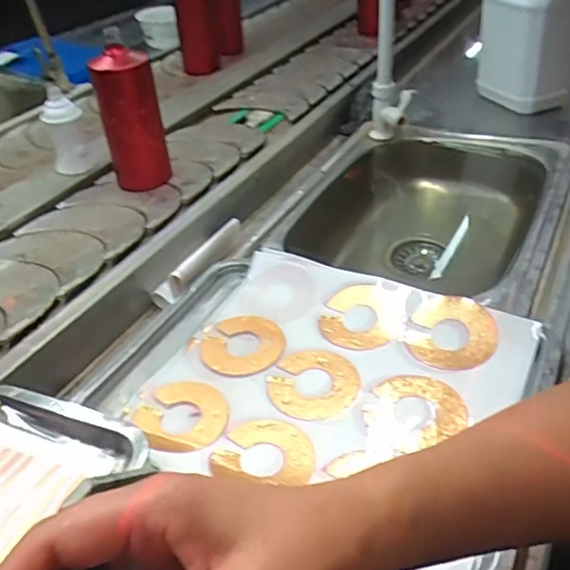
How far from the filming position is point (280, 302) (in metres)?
0.63

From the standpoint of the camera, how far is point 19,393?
48.6 centimetres

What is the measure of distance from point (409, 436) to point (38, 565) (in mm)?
335

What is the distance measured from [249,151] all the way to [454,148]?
1.136 ft

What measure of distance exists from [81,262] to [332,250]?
2.160ft

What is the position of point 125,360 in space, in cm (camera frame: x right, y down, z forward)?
(-15.6, 7.4, 55.6)

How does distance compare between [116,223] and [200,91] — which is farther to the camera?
[200,91]

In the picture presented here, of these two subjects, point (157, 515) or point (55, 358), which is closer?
point (157, 515)

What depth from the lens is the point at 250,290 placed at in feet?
2.12

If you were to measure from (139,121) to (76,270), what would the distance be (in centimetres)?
26.5

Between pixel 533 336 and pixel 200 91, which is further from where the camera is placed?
pixel 200 91

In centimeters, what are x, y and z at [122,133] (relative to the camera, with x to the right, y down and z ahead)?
(-23.7, -22.0, 82.7)

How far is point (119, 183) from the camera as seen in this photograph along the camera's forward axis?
87.7 centimetres

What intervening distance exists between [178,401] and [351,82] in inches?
32.11

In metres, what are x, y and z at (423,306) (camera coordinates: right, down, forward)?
(0.139, 0.022, 0.571)

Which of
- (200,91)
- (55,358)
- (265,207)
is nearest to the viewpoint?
(55,358)

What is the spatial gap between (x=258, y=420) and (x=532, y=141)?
0.65 meters

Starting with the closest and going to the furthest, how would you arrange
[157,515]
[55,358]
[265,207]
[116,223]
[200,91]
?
[157,515] < [55,358] < [116,223] < [265,207] < [200,91]

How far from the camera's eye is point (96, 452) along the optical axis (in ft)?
1.41

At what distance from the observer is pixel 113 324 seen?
66.0 centimetres

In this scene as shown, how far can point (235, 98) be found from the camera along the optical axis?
3.801ft

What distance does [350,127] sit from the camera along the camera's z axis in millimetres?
1059

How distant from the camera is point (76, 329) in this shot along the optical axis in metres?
0.63
